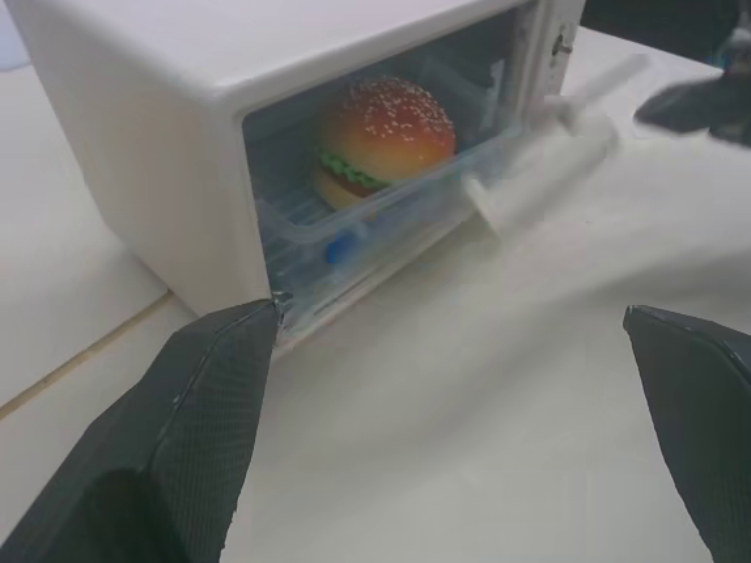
[request] Would a 0.06 m slot accommodate the sesame-bun burger widthwise? (yes/no)
[reply] no
[request] Guess how far the sesame-bun burger is from the lens. Measure in m.
[reply] 0.297 m
